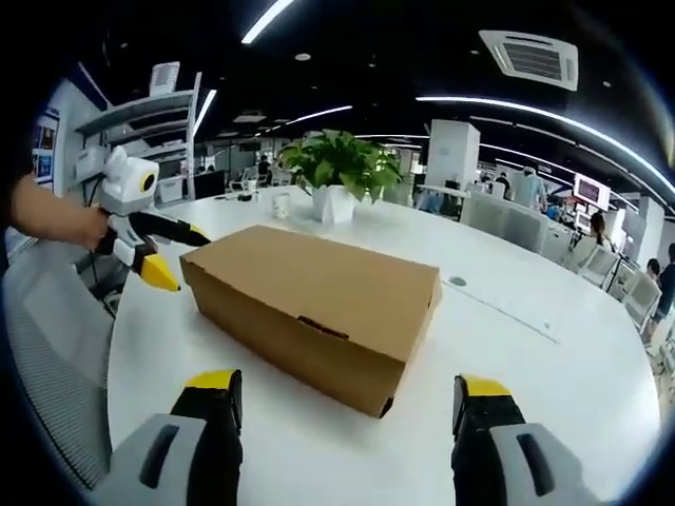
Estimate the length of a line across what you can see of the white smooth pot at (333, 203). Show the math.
Actual size ≈ 14.3 cm
Edge pixels: (314, 208), (357, 201)
Size in pixels = √((357 - 314)² + (208 - 201)²) = 44 px
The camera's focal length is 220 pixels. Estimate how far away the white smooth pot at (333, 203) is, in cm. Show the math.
Distance from the camera = focal length · actual size / size in pixels = 220 · 14.3 / 44 = 71.5 cm
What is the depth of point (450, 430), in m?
0.152
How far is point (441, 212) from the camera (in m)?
4.135
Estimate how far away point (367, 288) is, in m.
0.196
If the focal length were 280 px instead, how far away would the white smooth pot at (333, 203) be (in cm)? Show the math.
Distance from the camera = focal length · actual size / size in pixels = 280 · 14.3 / 44 = 91.0 cm
